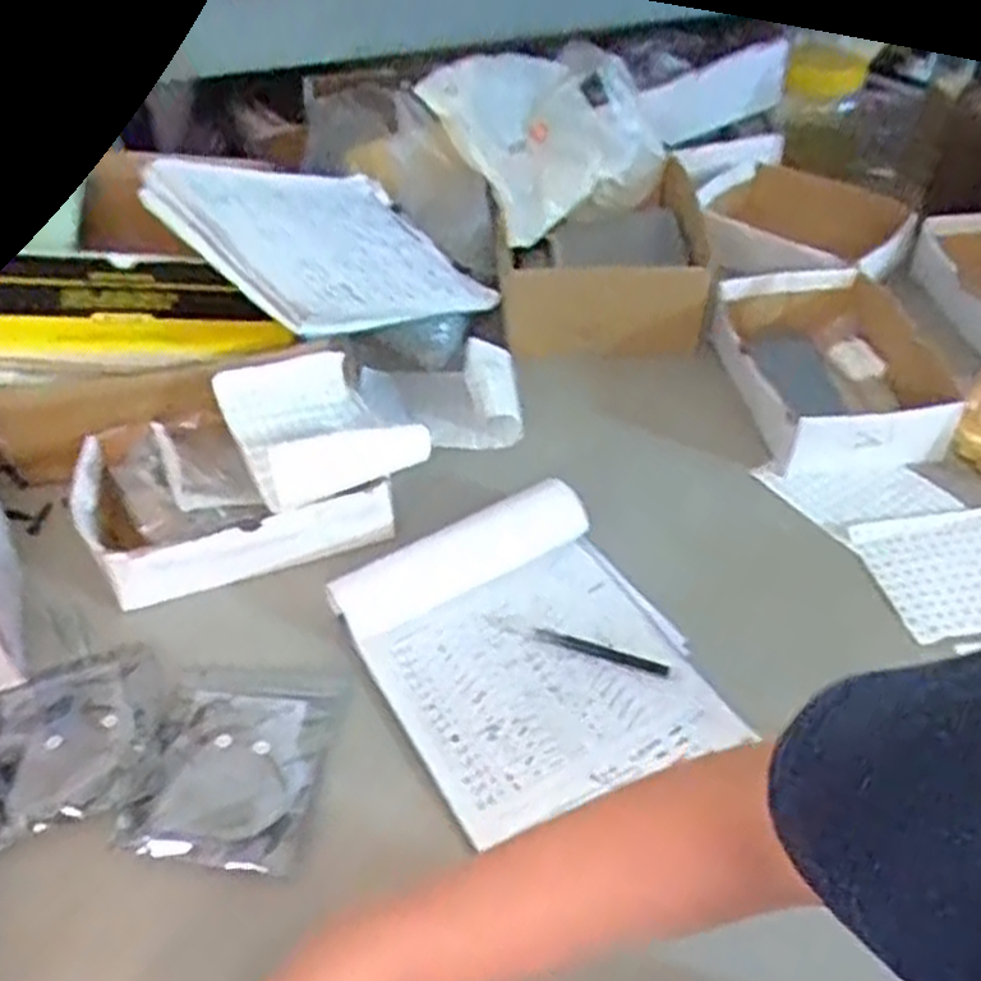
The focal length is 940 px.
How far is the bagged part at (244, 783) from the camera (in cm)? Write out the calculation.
Edges: (262, 671), (200, 865)
Actual span: about 14.2 cm
Span in pixels = sqrt((262 - 200)^2 + (865 - 671)^2) = 204 px
Distance from the camera = focal length * actual span / span in pixels = 940 * 14.2 / 204 = 65.4 cm
